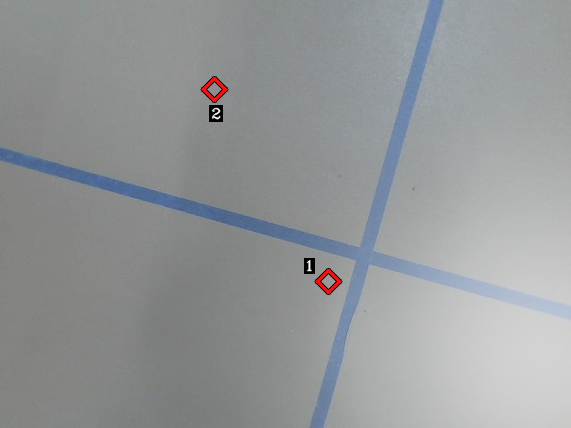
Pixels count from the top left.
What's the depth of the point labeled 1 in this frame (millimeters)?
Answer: About 303 mm
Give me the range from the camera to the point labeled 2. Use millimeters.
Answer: About 314 mm
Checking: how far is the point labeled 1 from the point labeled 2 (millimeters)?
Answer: About 168 mm
